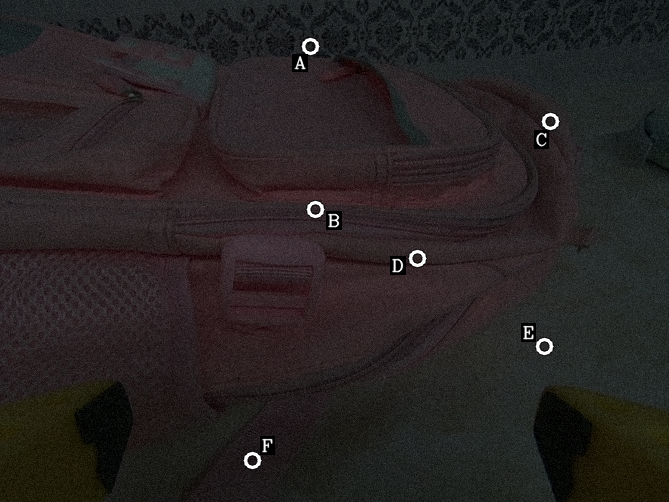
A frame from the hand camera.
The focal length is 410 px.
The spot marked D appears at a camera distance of 15.8 cm.
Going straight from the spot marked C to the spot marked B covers 17.0 cm.
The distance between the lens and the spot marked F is 16.2 cm.
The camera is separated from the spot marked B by 15.5 cm.
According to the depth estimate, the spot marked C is 23.8 cm from the camera.
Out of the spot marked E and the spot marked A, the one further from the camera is the spot marked A.
